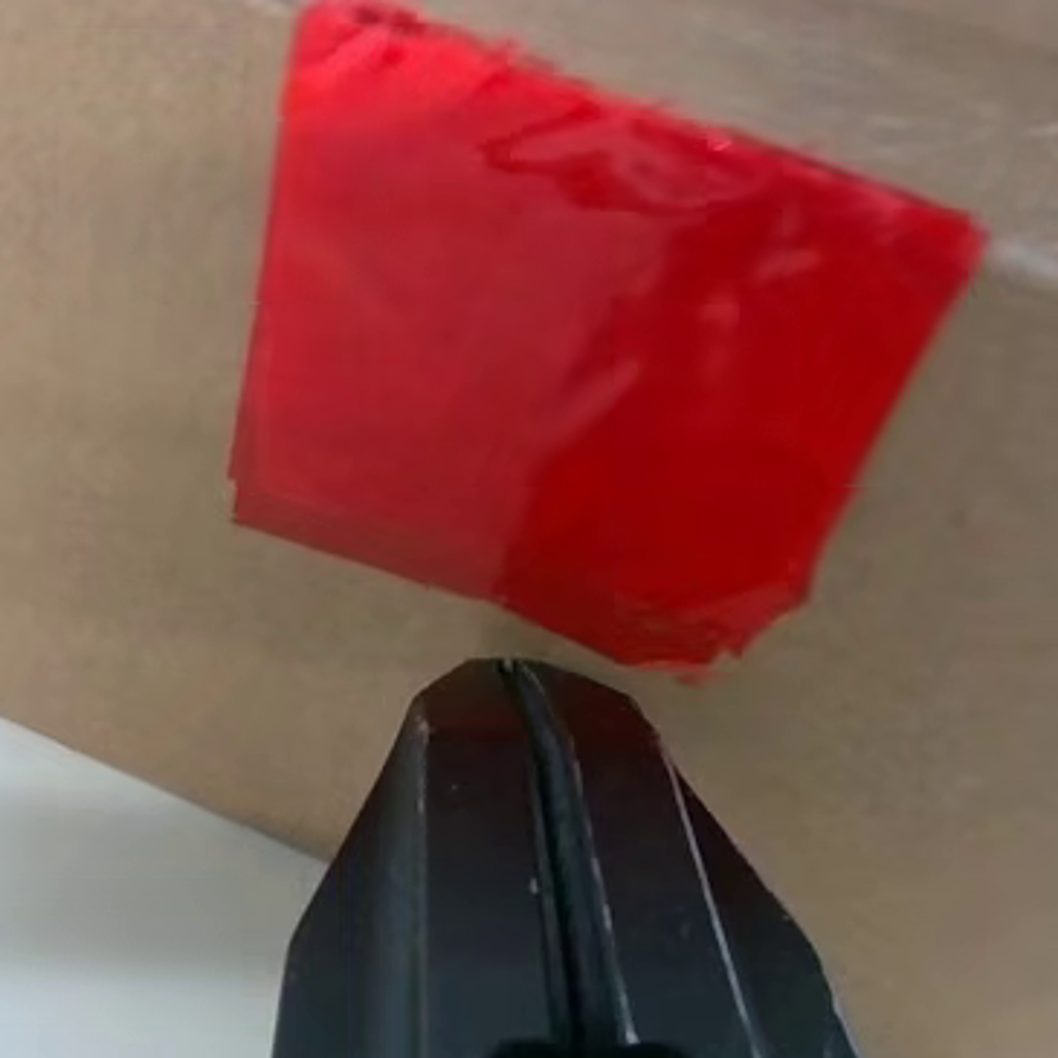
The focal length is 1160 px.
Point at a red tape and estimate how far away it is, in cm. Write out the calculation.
Location: (575, 485)
Edges: (265, 244), (860, 466)
Size in the image = √((860 - 265)² + (466 - 244)²) = 635 px
Actual size ≈ 4.1 cm
Depth = focal length × actual size / size in the image = 1160 × 4.1 / 635 = 7.5 cm
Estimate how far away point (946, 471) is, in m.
0.070
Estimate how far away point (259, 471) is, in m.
0.089
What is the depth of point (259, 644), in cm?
10.2
